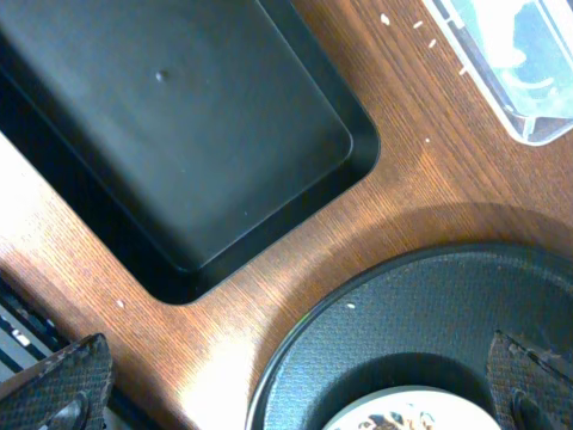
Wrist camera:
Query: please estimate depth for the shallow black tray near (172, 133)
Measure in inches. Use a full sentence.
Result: The depth of the shallow black tray near (172, 133) is 11.3 inches.
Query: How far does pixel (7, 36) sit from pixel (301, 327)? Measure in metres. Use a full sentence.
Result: The actual distance between pixel (301, 327) and pixel (7, 36) is close to 0.297 metres.
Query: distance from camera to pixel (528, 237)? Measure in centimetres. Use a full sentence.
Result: Pixel (528, 237) sits 31.3 centimetres from the camera.
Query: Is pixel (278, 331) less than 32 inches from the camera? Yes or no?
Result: yes
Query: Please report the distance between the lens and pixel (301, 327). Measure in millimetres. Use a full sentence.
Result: In this image, the depth of pixel (301, 327) is roughly 315 millimetres.
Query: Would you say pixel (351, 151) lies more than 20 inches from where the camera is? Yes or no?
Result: no
